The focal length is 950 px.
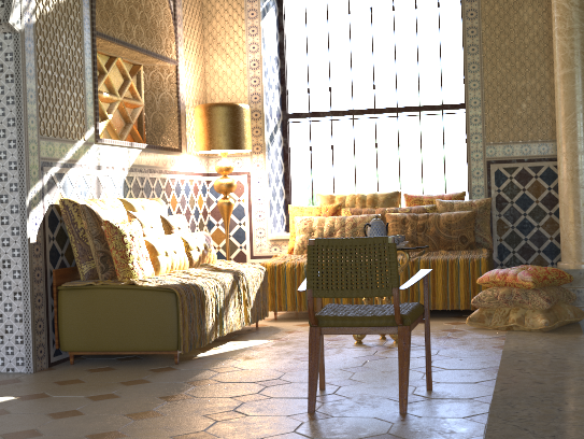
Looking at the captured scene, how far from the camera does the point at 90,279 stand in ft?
30.5

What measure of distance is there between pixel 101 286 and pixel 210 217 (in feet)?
15.4

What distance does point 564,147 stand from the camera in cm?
1155

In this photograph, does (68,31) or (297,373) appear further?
(68,31)

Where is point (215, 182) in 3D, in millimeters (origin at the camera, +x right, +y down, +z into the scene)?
(-1005, -493, 12654)

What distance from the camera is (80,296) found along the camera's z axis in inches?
357

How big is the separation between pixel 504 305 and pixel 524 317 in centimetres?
28

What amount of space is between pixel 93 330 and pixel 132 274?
24.9 inches

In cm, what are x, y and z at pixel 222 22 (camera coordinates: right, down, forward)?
(-99, -280, 1351)

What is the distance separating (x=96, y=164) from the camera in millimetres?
10190

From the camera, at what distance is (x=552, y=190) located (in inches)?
489

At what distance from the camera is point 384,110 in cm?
1390

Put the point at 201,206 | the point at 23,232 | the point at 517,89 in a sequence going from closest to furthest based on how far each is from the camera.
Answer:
the point at 23,232 → the point at 517,89 → the point at 201,206

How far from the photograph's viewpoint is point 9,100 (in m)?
8.79

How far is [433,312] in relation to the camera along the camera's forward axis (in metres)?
12.2

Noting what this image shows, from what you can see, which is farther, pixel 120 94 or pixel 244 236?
pixel 244 236

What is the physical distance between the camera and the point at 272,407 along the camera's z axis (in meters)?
6.86

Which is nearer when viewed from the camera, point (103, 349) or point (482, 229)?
point (103, 349)

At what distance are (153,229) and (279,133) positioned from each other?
14.2ft

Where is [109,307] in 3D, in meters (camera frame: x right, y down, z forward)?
(-1.70, 0.82, 8.98)

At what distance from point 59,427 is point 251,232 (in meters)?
7.11

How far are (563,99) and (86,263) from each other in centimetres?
606

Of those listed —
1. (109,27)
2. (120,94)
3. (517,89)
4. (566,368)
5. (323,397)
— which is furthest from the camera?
(517,89)
